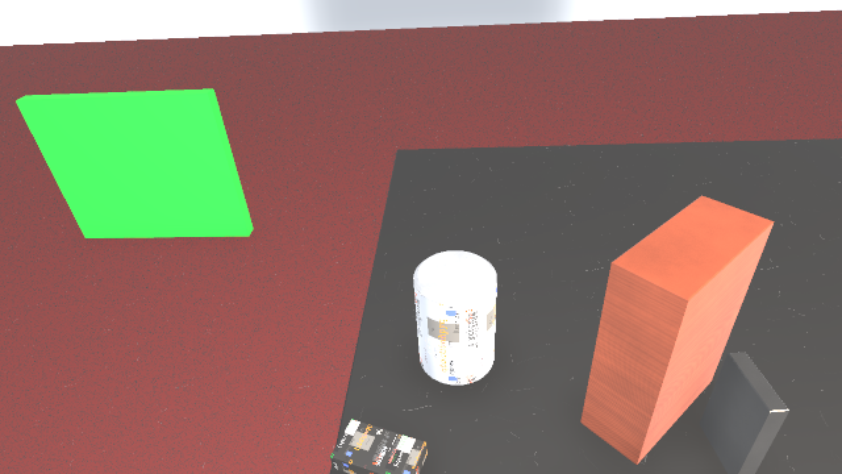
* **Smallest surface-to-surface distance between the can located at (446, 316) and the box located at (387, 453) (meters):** 0.071
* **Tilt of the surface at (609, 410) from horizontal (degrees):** 90
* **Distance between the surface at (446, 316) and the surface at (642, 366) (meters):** 0.156
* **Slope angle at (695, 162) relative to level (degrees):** 0
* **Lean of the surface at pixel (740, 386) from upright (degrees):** 0
